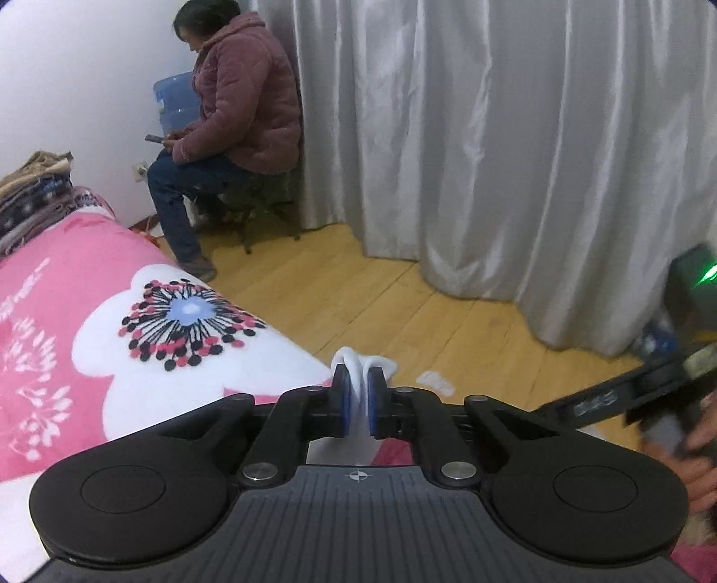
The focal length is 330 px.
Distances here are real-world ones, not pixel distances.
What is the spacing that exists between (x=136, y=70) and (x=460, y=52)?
1.352 meters

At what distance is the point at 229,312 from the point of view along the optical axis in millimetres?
266

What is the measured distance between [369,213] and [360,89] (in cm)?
40.6

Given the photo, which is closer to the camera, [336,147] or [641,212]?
[641,212]

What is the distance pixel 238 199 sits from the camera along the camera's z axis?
1.289 metres

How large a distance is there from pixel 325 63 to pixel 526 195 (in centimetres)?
77.7

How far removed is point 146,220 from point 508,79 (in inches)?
64.21

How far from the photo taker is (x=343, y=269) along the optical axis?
3.742 ft

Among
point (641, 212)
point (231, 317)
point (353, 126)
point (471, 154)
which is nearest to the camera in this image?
point (231, 317)

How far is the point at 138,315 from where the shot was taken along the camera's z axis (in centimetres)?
24.3

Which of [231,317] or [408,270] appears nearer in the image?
[231,317]

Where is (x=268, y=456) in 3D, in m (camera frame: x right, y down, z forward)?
(-0.019, 0.034, 0.064)

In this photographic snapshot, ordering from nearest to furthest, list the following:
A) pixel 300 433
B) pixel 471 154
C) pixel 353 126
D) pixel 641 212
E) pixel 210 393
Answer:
1. pixel 300 433
2. pixel 210 393
3. pixel 641 212
4. pixel 471 154
5. pixel 353 126

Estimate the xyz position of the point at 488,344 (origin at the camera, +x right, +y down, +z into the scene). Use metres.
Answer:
(0.347, 0.128, 0.864)

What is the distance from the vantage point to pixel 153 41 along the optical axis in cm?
96.7

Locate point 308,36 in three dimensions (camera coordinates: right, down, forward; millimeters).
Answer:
(-175, -873, 884)

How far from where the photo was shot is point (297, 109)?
0.976 meters

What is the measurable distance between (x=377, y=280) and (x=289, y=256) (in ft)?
1.145

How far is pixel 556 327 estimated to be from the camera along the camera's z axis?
0.797m

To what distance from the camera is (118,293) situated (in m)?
0.268

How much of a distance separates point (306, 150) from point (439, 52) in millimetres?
608

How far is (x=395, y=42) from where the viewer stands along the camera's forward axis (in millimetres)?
728

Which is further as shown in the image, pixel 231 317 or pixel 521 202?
pixel 521 202
